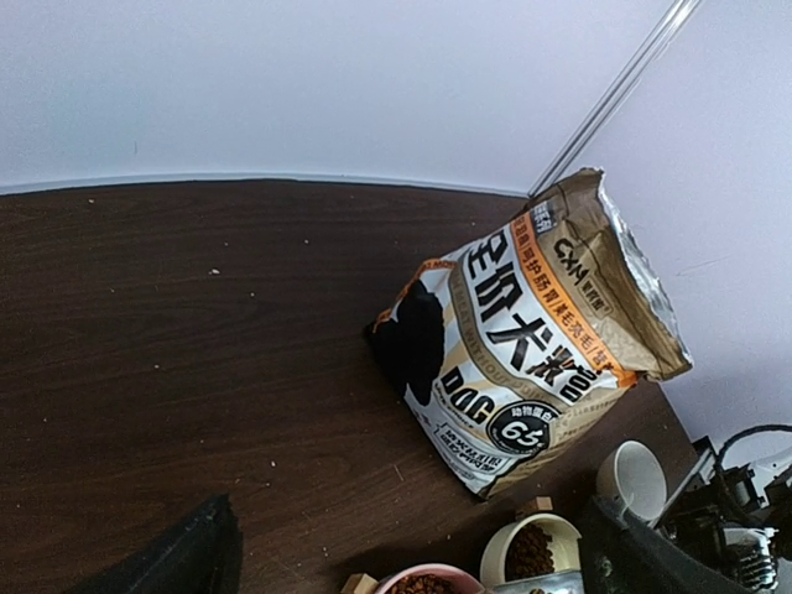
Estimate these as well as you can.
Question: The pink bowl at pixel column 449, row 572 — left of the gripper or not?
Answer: No

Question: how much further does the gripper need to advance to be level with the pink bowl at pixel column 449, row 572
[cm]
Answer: 13.2

